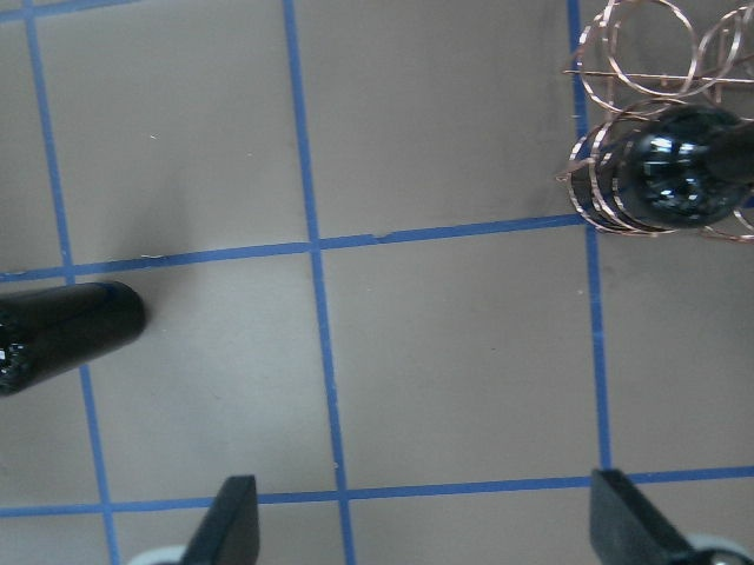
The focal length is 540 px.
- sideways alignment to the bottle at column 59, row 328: 24.8 cm left
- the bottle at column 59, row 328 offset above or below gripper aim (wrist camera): 0.2 cm up
